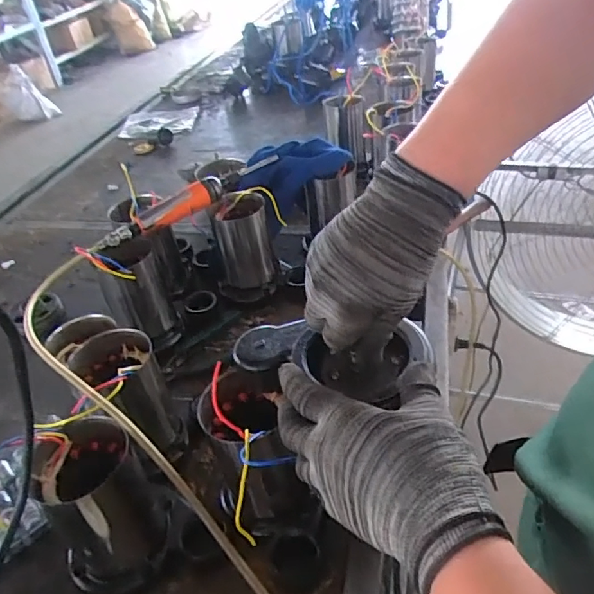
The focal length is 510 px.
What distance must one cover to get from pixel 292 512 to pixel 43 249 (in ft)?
2.833

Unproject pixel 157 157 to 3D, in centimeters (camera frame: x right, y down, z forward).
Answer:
(-40.6, -40.6, 148.7)

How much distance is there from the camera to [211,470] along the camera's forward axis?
0.634 meters

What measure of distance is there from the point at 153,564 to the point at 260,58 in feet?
5.791

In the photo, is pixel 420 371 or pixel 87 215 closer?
pixel 420 371

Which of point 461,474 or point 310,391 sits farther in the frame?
point 310,391

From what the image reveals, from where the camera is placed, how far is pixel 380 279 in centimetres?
35.7

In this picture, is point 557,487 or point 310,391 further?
point 310,391

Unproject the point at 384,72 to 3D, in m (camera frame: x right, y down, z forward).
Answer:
(0.218, -0.555, 1.263)

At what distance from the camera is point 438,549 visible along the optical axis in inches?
10.33

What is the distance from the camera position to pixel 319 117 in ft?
5.104

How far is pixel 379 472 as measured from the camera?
306 millimetres

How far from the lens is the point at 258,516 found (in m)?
0.532

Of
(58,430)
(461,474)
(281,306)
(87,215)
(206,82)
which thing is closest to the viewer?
(461,474)

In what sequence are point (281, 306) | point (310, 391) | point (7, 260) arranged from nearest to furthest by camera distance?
point (310, 391)
point (281, 306)
point (7, 260)

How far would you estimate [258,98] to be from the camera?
1783 mm

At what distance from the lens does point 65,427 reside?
493 mm

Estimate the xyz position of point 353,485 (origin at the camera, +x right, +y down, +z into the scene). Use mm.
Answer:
(36, 120, 323)

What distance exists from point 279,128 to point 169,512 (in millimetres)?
1207

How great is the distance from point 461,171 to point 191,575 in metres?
0.469

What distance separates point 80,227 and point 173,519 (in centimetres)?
80.0

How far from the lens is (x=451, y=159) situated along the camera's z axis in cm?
34.9

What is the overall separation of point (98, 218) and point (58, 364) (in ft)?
2.389
